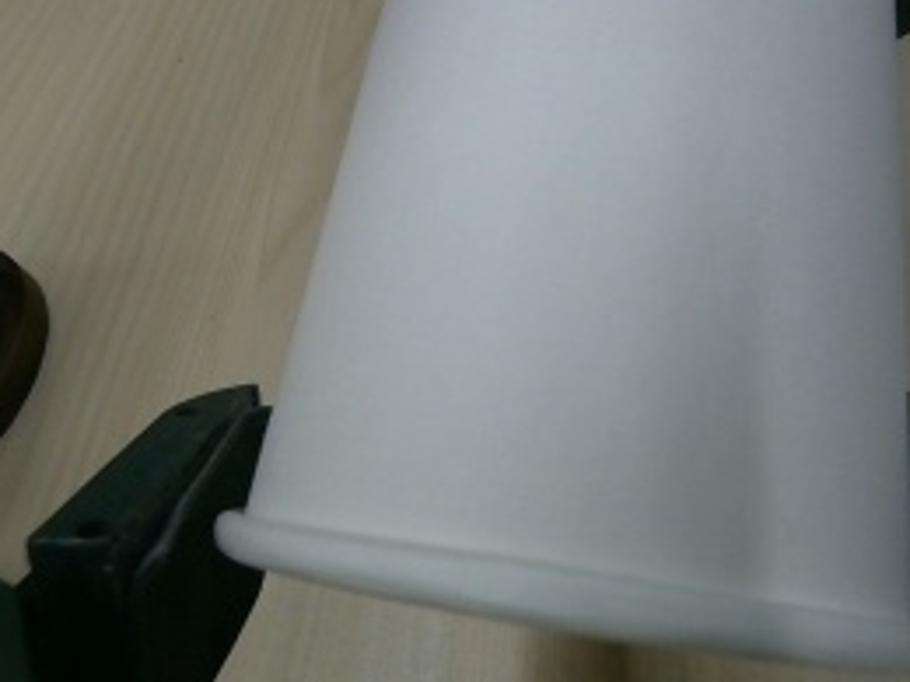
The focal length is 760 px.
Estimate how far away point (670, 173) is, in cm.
6.5
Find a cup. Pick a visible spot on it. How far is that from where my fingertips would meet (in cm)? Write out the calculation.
Where the fingertips would meet: at (555, 414), depth ≈ 11.2 cm
Cup: at (603, 302), depth ≈ 6.2 cm
Ahead = object depth - fingertip depth = 6.2 - 11.2 = -5.0 cm
Right of the fingertips ≈ -0.1 cm
Down from the fingertips ≈ -1.2 cm
Distance = √(ahead² + right² + down²) = √((-5.0)² + (-0.1)² + (-1.2)²) = 5.1 cm
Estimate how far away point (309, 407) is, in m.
0.072
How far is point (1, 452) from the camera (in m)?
0.217
